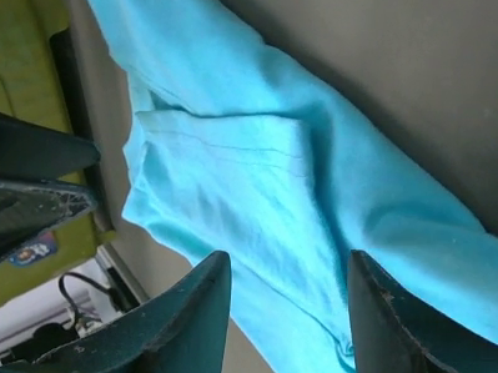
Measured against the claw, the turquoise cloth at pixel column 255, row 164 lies left.
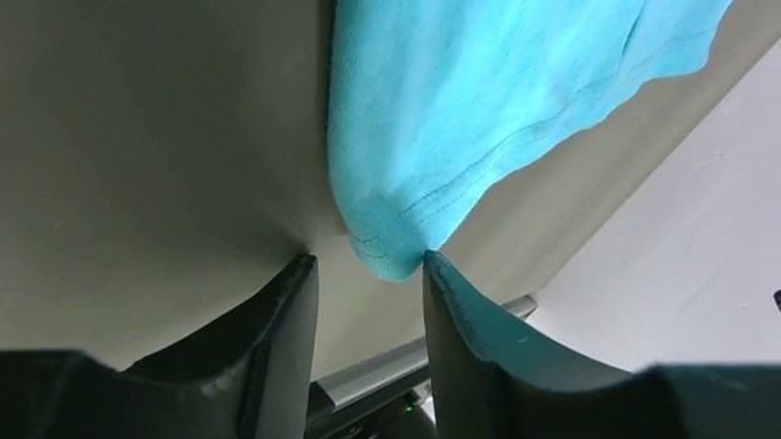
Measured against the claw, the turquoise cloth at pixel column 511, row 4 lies right.
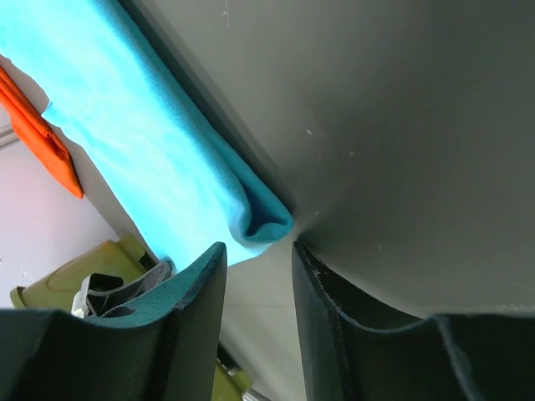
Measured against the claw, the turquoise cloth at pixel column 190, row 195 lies left.
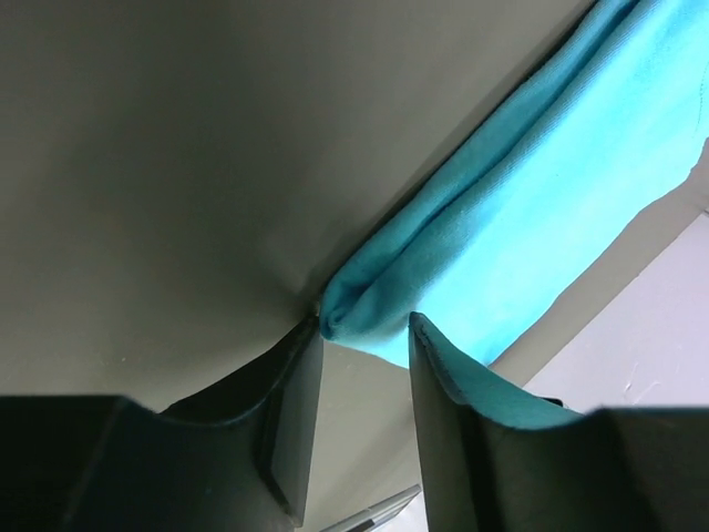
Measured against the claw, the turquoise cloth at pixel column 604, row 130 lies right.
